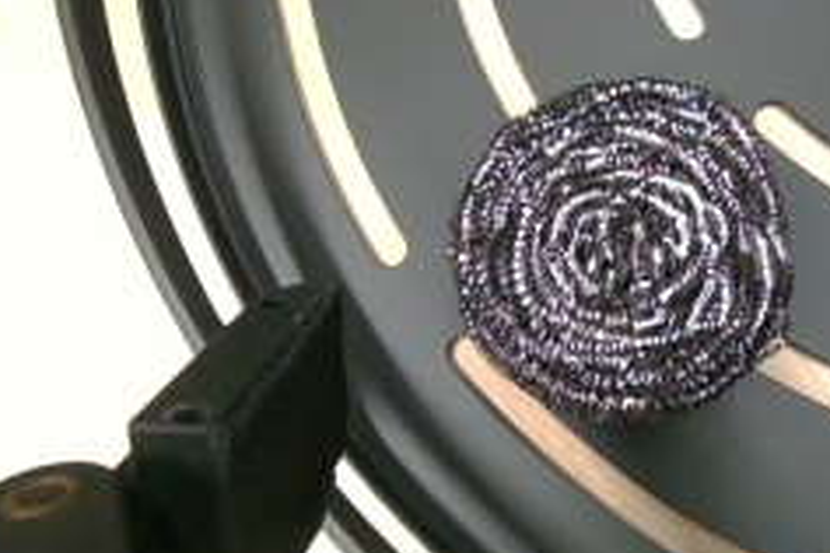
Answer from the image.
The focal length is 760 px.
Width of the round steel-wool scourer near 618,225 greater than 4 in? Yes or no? no
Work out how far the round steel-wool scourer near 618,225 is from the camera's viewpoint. 4.8 in
